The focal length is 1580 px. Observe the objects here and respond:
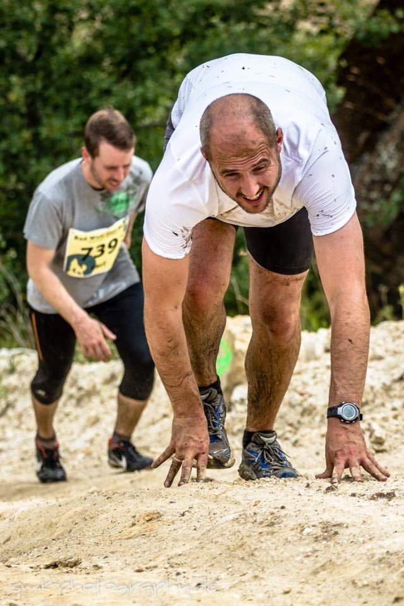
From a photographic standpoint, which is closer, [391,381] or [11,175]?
[391,381]

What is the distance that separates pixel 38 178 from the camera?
55.3 feet

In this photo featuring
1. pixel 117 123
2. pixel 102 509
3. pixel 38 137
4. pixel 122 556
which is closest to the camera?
pixel 122 556

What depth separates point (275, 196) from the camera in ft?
19.3

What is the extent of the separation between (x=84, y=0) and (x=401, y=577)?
44.3 feet

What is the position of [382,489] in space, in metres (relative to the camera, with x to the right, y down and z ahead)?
(0.65, 0.67, 5.65)

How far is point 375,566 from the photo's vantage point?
14.1 feet

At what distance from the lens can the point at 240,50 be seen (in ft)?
54.4

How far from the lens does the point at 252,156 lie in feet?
17.8

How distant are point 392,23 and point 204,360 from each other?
10.8 meters

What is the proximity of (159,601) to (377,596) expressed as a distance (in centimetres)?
59

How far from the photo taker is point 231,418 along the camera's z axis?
450 inches

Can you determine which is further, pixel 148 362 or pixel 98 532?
pixel 148 362

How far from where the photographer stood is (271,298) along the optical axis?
7103 millimetres

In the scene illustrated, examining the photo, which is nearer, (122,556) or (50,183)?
(122,556)

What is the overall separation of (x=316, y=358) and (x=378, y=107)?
8.03 m

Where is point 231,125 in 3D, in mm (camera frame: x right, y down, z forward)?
(104, -614, 5448)

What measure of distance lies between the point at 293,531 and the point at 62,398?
933 cm

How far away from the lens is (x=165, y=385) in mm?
6549

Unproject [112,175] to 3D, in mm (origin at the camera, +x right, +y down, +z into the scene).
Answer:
(-553, -788, 9767)

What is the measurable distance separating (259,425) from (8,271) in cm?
958

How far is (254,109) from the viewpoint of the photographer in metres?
5.47

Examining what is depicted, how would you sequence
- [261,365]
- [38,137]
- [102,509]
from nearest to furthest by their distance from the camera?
[102,509]
[261,365]
[38,137]
